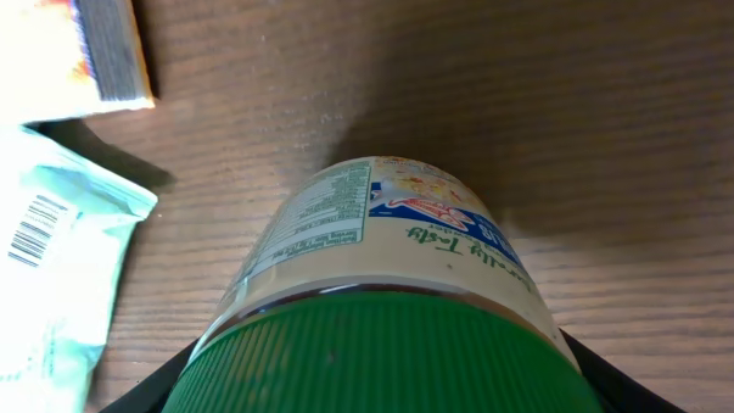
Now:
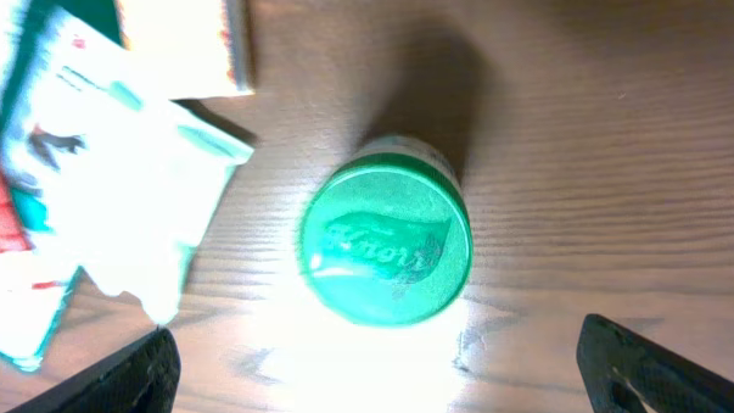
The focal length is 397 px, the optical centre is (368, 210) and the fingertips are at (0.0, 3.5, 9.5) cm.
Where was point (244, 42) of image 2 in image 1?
[129, 21]
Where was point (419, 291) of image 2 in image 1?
out of view
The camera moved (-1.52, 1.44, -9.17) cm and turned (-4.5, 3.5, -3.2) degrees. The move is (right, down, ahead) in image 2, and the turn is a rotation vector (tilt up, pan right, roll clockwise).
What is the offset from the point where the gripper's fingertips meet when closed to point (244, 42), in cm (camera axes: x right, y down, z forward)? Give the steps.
Same point in image 1: (129, 21)
Lens distortion: small
Corrected for the turn = (129, 21) rotated by (4.5, -3.5, 3.2) degrees = (96, -43)
Parallax in x = 96 - 244 = -148 px
Pixels from centre = 96 - 368 = -272 px
Depth = (focal length * move right - pixels from centre * move ahead) / parallax = (397 * (-1.52) - (-272) * (-9.17)) / (-148) = (-603.44 - 2494.24) / (-148) = -3097.68 / (-148) = 20.9 cm
Right of the camera = (x - centre x) * depth / focal length = (244 - 368) * 20.9 / 397 = -6.5 cm
Down from the camera = (y - centre y) * depth / focal length = (42 - 210) * 20.9 / 397 = -8.8 cm
From the fingertips = (right, down, depth) - fingertips = (-6.5, -8.8, 20.9) - (0.0, 3.5, 9.5) = (-6.5, -12.3, 11.4) cm
Between the fingers? no
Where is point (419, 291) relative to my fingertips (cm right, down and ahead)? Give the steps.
Same point in image 1: out of view, so can't triangulate
Depth by eye ≈ 14.6 cm
Right of the camera = (x - centre x) * depth / focal length = (419 - 368) * 14.6 / 397 = 1.9 cm
Down from the camera = (y - centre y) * depth / focal length = (291 - 210) * 14.6 / 397 = 3.0 cm
From the fingertips = (right, down, depth) - fingertips = (1.9, 3.0, 14.6) - (0.0, 3.5, 9.5) = (1.9, -0.5, 5.1) cm
Between the fingers? no
